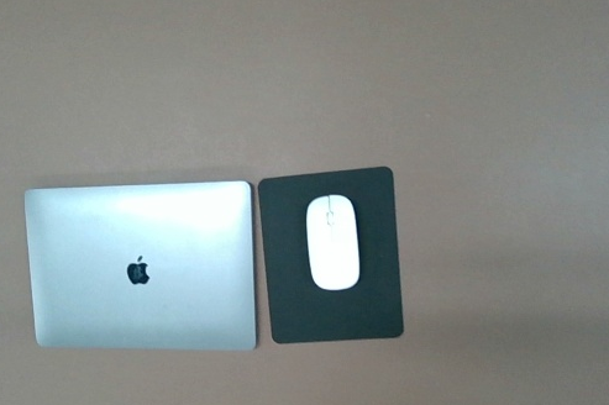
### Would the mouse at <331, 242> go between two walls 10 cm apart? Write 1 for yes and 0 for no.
1

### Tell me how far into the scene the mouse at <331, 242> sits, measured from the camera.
approximately 57 cm

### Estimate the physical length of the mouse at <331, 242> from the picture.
approximately 12 cm

